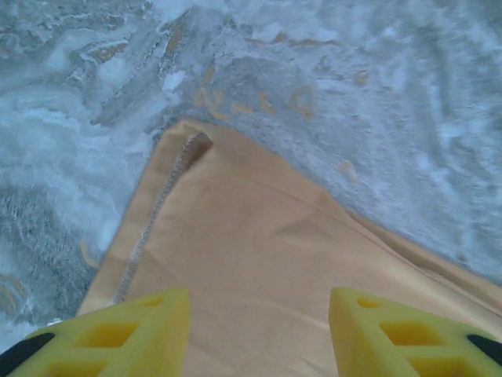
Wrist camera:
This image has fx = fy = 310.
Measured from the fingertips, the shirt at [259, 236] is 2.5 inches away.
